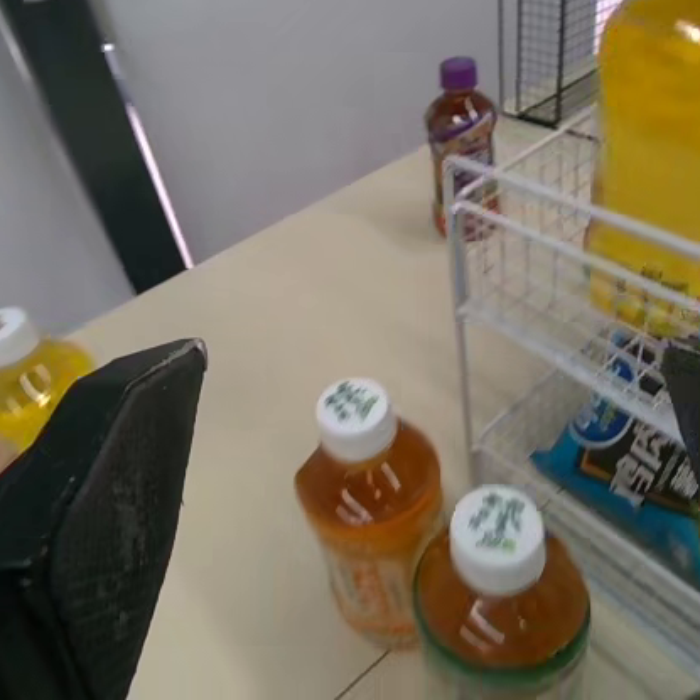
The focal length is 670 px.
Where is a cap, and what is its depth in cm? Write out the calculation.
Location: (496, 527)
Edges: (498, 486), (498, 594)
Size in pixels = 594 - 486 = 108 px
Actual size ≈ 3.3 cm
Depth = focal length * actual size / size in pixels = 670 * 3.3 / 108 = 20.5 cm
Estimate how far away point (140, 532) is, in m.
0.07
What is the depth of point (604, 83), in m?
0.23
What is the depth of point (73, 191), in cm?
71.4
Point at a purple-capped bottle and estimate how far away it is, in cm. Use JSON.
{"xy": [463, 117], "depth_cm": 53.5}
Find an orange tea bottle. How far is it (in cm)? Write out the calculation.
Location: (368, 488)
Edges: (306, 513), (439, 513)
Size in pixels = 439 - 306 = 133 px
Actual size ≈ 5.5 cm
Depth = focal length * actual size / size in pixels = 670 * 5.5 / 133 = 27.7 cm
